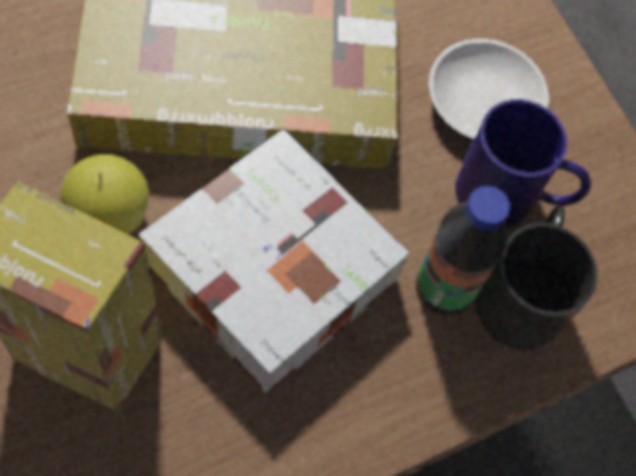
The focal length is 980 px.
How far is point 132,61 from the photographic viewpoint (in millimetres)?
860

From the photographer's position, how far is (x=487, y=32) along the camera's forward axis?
979 mm

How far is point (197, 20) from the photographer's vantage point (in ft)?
2.90

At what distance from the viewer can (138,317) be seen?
715 millimetres

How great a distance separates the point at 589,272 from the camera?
0.79 metres

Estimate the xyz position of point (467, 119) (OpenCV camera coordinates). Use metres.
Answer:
(0.143, -0.114, 0.928)

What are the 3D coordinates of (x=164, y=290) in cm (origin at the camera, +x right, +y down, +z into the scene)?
(-12.6, 4.3, 83.4)

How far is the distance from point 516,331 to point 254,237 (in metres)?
0.23

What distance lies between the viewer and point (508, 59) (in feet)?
3.11

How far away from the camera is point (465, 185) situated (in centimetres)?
86.3

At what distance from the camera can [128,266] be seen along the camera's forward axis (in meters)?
0.64

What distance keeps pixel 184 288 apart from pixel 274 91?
0.635 ft

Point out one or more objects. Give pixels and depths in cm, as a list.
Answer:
- bowl [481, 81]: 94.8 cm
- box [65, 294]: 62.5 cm
